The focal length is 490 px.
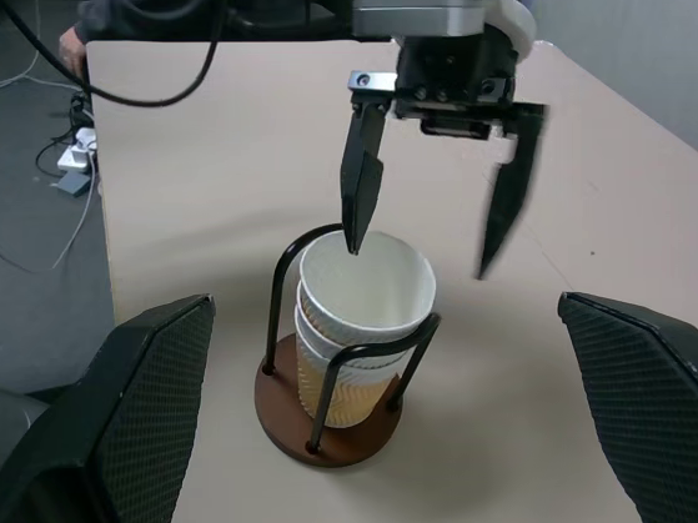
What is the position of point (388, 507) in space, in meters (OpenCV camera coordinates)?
(0.024, 0.146, 0.293)

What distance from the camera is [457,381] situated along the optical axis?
0.36 metres

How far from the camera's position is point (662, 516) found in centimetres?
7.3

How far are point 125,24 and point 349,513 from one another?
109.6cm

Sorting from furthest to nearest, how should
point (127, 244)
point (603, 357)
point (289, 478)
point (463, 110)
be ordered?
point (127, 244), point (289, 478), point (463, 110), point (603, 357)

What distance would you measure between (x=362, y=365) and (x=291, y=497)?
104 millimetres

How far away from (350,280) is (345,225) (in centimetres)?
3.5

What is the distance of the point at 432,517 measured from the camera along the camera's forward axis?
293mm

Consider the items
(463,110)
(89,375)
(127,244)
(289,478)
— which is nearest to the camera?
(89,375)

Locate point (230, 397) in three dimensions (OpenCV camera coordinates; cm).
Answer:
(-7.8, 9.0, 32.4)

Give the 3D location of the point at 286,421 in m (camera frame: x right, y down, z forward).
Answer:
(-0.040, 0.102, 0.313)

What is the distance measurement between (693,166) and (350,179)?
622mm

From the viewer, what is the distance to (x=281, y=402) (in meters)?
0.32

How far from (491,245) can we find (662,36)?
3.473 feet

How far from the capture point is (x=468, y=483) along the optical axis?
0.31m

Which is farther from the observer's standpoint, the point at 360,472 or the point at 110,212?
the point at 110,212

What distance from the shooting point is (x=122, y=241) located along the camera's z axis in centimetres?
40.5

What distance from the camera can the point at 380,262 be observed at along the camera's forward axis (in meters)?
0.27

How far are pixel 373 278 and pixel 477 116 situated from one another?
0.333ft

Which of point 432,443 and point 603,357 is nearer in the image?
point 603,357

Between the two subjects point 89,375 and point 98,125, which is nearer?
point 89,375

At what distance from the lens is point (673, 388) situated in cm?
7.0

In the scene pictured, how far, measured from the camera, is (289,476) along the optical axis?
297mm
